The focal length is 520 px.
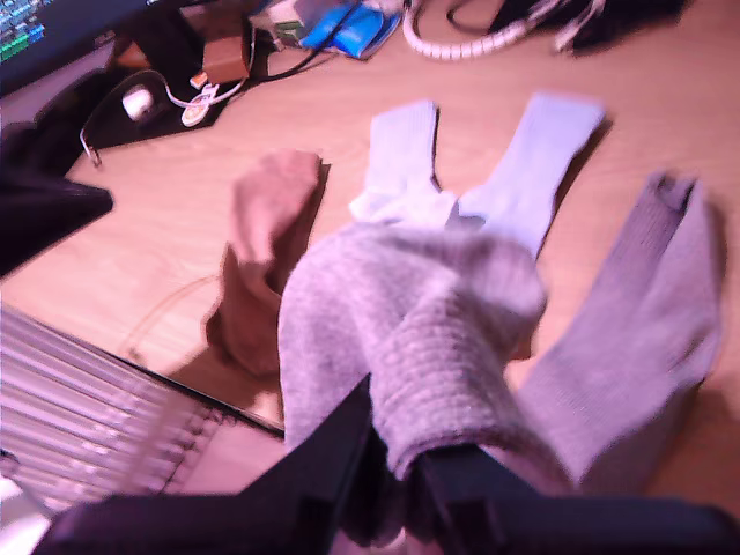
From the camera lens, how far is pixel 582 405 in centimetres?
30.2

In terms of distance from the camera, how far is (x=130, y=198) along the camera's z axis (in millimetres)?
699

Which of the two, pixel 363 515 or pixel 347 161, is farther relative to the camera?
pixel 347 161

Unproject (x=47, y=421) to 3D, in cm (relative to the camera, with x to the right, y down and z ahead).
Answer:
(-71.6, 30.6, 114.1)

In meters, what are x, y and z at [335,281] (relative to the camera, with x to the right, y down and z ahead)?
(-0.011, 0.000, 0.133)

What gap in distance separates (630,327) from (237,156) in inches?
19.44

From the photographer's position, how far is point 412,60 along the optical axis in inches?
23.46

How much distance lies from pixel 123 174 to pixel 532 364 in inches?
25.57

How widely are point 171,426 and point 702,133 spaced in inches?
56.31

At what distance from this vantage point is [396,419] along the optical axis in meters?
0.10

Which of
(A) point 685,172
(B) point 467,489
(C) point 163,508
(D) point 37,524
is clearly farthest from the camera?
(D) point 37,524

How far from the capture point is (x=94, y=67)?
3.092 ft

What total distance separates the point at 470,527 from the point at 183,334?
487 mm

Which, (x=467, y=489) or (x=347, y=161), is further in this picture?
(x=347, y=161)

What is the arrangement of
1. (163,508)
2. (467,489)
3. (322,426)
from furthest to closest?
1. (322,426)
2. (467,489)
3. (163,508)

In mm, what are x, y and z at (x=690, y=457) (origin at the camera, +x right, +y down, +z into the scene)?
(163, 92, 274)

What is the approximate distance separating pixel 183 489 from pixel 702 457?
143.7 cm

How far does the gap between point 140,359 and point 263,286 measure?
0.18m

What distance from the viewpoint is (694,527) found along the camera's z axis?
0.172ft

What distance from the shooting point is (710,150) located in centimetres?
36.9

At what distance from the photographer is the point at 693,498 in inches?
10.38

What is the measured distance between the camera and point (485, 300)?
0.12 meters

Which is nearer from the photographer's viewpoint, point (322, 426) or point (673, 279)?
point (322, 426)
